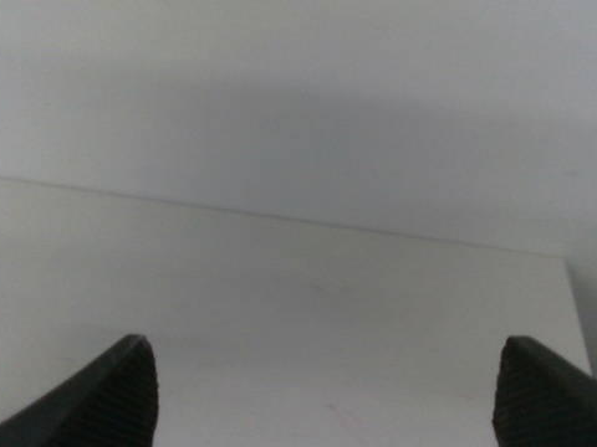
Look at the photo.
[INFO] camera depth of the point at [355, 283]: 0.580m
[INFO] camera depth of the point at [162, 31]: 0.527m
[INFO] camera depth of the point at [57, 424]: 0.080m
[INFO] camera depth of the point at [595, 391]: 0.093m
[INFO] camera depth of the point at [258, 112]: 0.562m
